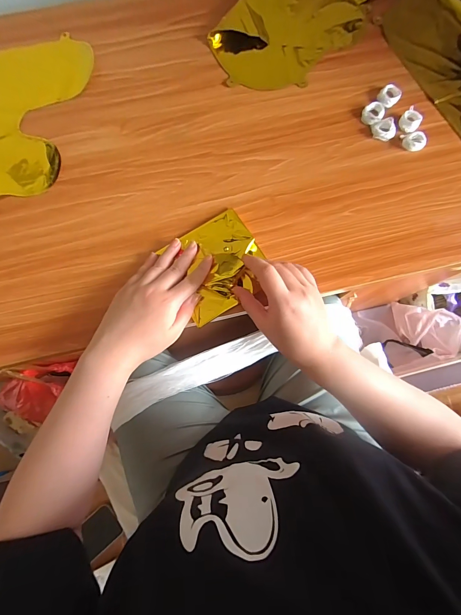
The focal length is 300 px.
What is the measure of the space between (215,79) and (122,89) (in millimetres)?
139

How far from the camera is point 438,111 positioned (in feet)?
1.434

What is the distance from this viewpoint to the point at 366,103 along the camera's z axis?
1.427ft

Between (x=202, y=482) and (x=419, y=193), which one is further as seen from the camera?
(x=419, y=193)

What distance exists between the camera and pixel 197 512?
10.69 inches

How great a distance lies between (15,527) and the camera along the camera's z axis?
298 mm

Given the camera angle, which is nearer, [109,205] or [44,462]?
[44,462]

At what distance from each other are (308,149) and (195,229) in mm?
200

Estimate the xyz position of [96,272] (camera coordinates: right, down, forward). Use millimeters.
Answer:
(-174, -45, 389)

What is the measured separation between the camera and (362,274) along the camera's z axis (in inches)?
15.32

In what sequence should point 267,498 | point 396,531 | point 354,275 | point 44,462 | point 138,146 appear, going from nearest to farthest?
point 396,531, point 267,498, point 44,462, point 354,275, point 138,146

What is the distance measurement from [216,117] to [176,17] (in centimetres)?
18.5

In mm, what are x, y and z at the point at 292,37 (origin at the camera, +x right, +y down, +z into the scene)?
(97, -418, 464)

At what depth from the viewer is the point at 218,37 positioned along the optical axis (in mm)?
461

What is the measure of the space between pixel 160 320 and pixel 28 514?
0.233m

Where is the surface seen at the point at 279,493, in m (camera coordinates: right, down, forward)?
(0.044, 0.166, 0.268)

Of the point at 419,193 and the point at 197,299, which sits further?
the point at 419,193

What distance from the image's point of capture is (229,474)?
31.1 centimetres

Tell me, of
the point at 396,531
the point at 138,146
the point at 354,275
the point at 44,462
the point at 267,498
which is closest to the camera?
the point at 396,531

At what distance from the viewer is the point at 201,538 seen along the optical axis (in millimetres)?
247

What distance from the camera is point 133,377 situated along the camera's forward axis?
55.3cm

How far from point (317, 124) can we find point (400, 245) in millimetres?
211

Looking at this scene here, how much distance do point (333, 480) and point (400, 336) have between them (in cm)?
77.5
